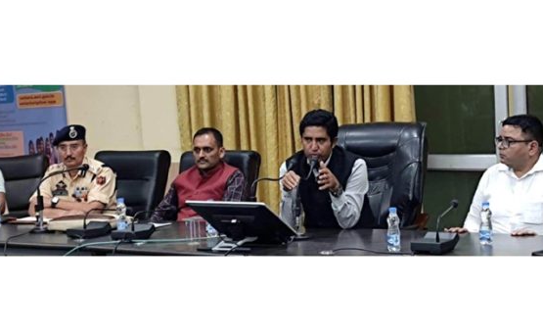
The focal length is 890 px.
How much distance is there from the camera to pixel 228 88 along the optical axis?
17.4ft

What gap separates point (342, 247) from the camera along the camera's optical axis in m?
3.20

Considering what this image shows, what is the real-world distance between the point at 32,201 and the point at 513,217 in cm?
237

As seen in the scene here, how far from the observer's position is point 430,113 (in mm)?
5128

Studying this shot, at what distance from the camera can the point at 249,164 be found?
14.5 ft

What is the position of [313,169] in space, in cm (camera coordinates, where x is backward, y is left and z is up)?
(-387, -18, -1)

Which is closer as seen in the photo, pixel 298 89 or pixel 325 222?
pixel 325 222

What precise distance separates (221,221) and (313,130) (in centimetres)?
76

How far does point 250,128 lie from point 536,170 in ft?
6.82

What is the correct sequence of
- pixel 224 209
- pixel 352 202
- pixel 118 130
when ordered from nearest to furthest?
pixel 224 209, pixel 352 202, pixel 118 130

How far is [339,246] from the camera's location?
3.24m

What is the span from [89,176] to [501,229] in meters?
2.12

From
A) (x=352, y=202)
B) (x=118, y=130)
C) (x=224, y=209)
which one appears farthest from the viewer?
(x=118, y=130)

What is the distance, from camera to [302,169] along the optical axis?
3950 mm

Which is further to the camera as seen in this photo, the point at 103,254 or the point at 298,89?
the point at 298,89

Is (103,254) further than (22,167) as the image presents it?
No

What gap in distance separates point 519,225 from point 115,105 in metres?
3.15

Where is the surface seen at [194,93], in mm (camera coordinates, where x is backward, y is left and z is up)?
(-5459, 475, 457)

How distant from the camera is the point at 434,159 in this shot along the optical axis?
16.8 ft

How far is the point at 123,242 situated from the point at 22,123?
10.4 feet

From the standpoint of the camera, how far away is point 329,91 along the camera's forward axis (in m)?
5.02

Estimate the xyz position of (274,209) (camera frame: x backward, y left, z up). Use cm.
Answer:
(-535, -2, -25)

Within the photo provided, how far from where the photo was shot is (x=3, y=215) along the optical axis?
4.74 meters
